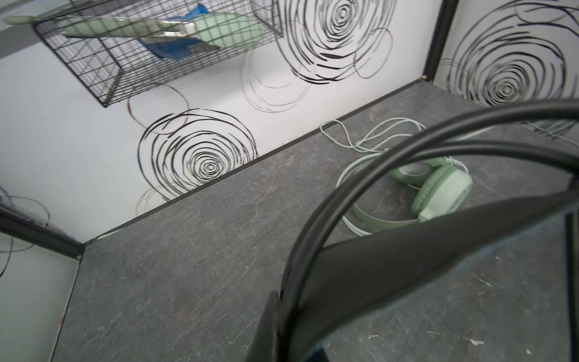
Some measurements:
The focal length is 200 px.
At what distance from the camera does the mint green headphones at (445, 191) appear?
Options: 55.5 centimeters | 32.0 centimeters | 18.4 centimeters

32.0 centimeters

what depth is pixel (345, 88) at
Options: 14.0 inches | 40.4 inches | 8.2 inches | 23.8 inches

23.8 inches

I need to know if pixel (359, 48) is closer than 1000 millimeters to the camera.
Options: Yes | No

Yes

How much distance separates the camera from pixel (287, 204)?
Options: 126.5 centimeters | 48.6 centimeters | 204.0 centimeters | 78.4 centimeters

48.6 centimeters

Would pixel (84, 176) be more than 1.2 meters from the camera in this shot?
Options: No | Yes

No

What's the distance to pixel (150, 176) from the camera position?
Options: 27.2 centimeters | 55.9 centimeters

55.9 centimeters

